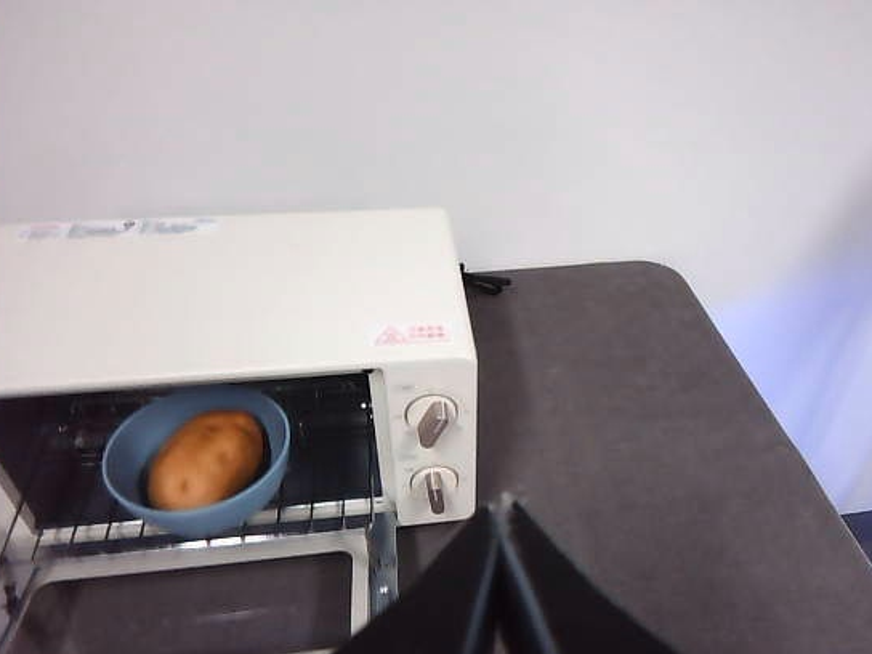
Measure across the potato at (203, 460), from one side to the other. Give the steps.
Actual size ≈ 6.0 cm
Edge pixels: (190, 421), (217, 500)
Size in pixels = √((217 - 190)² + (500 - 421)²) = 83 px
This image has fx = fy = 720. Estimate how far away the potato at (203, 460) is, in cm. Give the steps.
Depth = focal length · actual size / size in pixels = 720 · 6.0 / 83 = 52.0 cm
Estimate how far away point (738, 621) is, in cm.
57.8
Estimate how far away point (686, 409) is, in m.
0.760
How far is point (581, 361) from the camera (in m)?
0.809
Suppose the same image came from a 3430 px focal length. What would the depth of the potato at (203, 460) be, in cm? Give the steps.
Depth = focal length · actual size / size in pixels = 3430 · 6.0 / 83 = 248.0 cm
